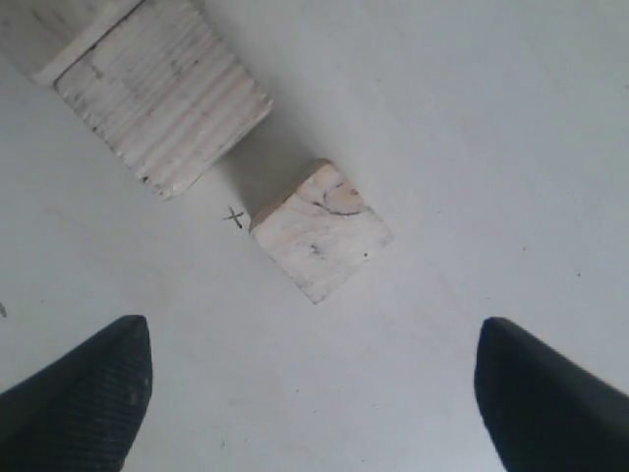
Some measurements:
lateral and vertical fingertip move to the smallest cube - 0.004 meters right, 0.007 meters up
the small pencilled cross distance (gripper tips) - 0.101 meters
